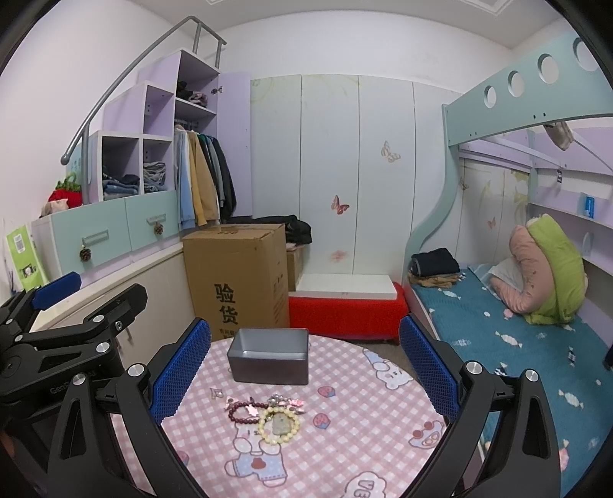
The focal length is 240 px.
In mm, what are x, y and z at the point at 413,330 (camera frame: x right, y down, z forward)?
(51, 34, 95)

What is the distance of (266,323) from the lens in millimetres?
1107

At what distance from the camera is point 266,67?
1.36 m

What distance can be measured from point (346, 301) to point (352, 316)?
0.10 m

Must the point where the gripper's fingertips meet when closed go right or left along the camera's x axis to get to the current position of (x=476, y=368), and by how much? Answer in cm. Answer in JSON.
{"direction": "right", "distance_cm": 6.2}

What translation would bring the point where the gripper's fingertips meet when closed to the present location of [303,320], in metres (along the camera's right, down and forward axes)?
(0.009, 0.380, 1.348)

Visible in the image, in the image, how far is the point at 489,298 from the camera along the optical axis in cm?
112.7

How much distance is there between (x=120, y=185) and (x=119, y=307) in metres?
0.98

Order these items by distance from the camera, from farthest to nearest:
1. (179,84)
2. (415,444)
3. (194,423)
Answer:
(179,84)
(194,423)
(415,444)

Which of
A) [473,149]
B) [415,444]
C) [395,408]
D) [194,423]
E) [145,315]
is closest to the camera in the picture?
[415,444]

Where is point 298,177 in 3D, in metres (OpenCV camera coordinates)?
(-0.027, -0.542, 1.597)

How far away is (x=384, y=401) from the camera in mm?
337

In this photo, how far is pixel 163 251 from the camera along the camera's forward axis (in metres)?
1.05

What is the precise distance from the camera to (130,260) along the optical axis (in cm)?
85.7

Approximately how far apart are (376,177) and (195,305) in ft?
4.54

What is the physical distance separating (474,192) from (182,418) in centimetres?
197.6

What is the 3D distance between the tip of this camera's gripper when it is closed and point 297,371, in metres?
0.30

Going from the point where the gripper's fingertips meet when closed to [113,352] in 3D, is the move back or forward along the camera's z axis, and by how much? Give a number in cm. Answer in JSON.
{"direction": "back", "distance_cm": 5.7}

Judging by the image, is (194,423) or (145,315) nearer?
(194,423)

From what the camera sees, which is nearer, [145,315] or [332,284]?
[145,315]

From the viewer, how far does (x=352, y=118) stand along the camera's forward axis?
1.41 m

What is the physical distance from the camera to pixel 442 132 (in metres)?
1.30

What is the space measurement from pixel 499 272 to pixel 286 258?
1391 mm

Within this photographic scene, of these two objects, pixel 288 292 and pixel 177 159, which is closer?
pixel 177 159

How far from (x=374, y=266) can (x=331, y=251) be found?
34.1 centimetres

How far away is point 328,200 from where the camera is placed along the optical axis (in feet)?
5.29

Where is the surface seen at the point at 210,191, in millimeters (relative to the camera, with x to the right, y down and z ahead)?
(-532, -370, 1267)
